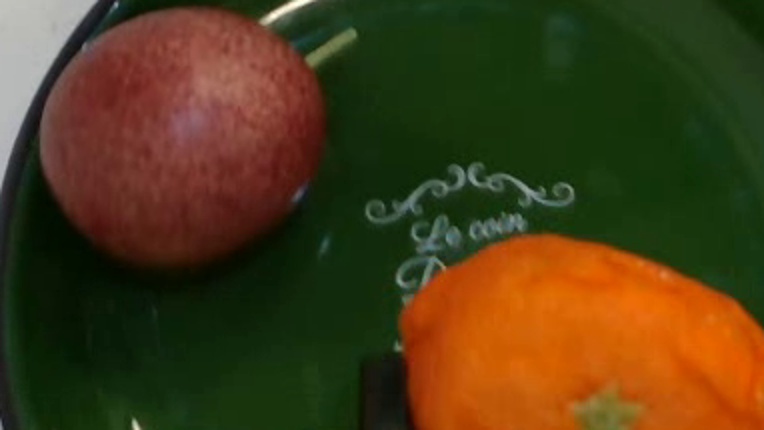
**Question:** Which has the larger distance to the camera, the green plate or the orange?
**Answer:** the green plate

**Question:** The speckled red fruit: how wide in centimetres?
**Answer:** roughly 6.5 cm

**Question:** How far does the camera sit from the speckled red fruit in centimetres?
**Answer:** roughly 26.4 cm

